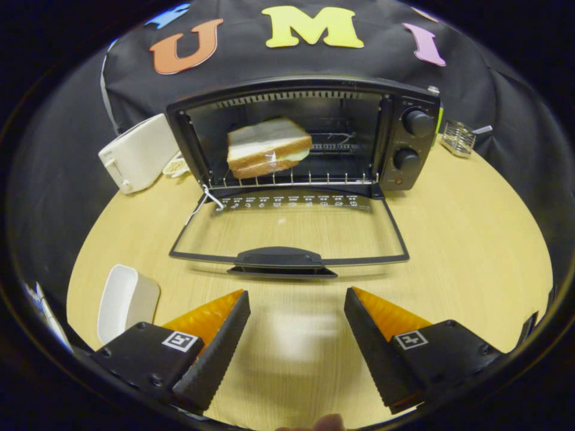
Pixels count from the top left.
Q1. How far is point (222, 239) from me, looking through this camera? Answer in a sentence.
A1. It's about 25.3cm away.

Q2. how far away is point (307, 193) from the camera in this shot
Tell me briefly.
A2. Around 30.1cm.

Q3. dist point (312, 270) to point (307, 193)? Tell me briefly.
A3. 15.4cm or so.

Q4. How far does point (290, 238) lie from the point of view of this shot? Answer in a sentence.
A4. The depth is 24.4cm.

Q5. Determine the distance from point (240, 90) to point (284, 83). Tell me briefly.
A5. Looks like 4.9cm.

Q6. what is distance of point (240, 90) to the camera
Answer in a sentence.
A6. That's 16.7cm.

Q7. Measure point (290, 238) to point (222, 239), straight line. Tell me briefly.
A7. Around 9.3cm, point to point.

